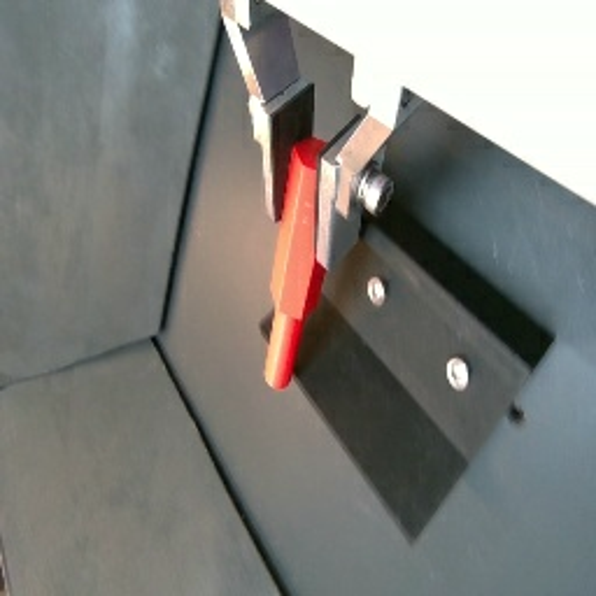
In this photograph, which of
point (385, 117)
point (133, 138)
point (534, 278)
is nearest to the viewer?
point (385, 117)

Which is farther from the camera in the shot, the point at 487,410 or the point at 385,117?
the point at 487,410

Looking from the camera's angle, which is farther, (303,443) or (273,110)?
(303,443)

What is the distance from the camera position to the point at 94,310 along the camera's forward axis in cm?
37.6

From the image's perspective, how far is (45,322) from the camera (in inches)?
15.21

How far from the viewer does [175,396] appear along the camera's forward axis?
36.4 cm

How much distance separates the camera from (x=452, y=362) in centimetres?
16.8

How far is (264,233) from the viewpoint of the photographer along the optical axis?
0.267 m

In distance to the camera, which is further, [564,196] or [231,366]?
[231,366]

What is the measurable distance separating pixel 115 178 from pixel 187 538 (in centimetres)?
24.5

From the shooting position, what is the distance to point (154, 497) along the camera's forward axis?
1.081 ft

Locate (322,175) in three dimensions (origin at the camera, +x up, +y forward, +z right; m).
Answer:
(0.030, 0.119, 0.010)

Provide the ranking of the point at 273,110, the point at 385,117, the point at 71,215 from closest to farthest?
the point at 385,117 < the point at 273,110 < the point at 71,215

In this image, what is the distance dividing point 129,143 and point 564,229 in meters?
0.307

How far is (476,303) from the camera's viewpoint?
0.450 ft

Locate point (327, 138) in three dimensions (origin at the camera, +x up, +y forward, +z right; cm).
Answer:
(7.3, 22.1, 2.2)

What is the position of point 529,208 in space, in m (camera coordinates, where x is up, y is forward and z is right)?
(0.028, 0.153, 0.101)

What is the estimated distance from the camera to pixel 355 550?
0.769 feet

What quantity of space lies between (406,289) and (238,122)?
16.5 cm

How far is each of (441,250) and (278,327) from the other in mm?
82

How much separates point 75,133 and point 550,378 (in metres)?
0.358

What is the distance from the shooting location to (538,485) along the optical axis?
0.523 ft

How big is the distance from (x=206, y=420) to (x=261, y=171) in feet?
0.614
